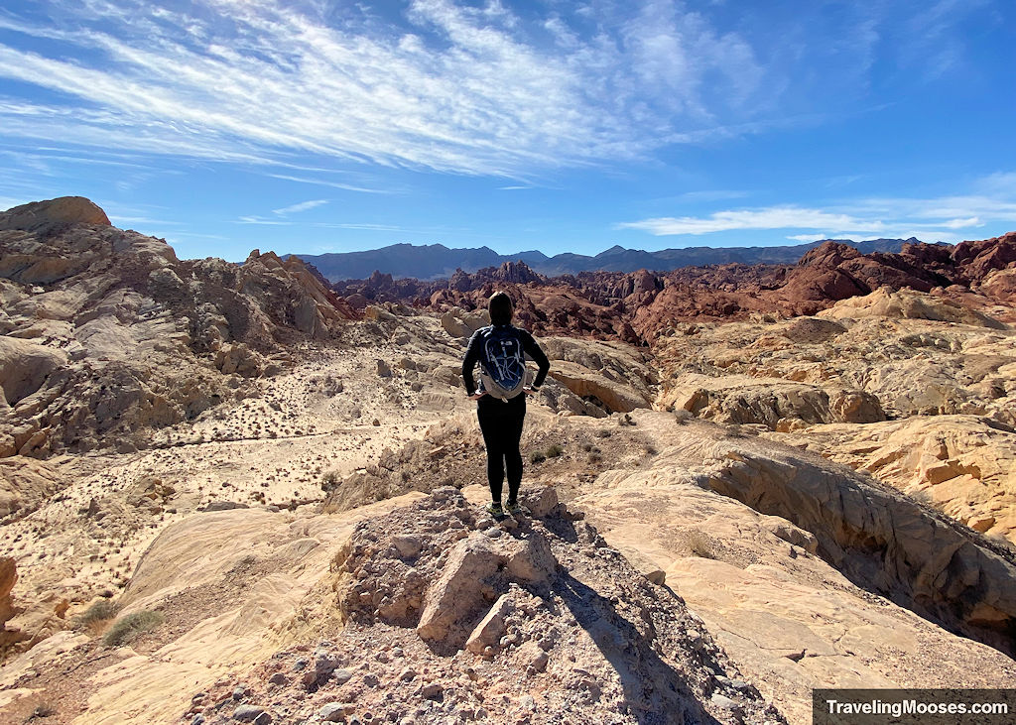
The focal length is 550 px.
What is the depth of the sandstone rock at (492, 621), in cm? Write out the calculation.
Opposite edges: (512, 601), (472, 653)
Physical size ≈ 33.7 cm
Size in pixels = √((512 − 472)² + (653 − 601)²) = 66 px
Distance = focal length × physical size ÷ size in pixels = 550 × 33.7 ÷ 66 = 280.8 cm
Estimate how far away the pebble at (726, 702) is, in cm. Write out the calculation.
Opposite edges: (710, 697), (738, 708)
Physical size ≈ 15.3 cm
Size in pixels = √((738 − 710)² + (708 − 697)²) = 30 px
Distance = focal length × physical size ÷ size in pixels = 550 × 15.3 ÷ 30 = 280.5 cm
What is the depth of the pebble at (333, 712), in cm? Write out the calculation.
Opposite edges: (319, 711), (353, 713)
Physical size ≈ 14.7 cm
Size in pixels = √((353 − 319)² + (713 − 711)²) = 34 px
Distance = focal length × physical size ÷ size in pixels = 550 × 14.7 ÷ 34 = 237.8 cm
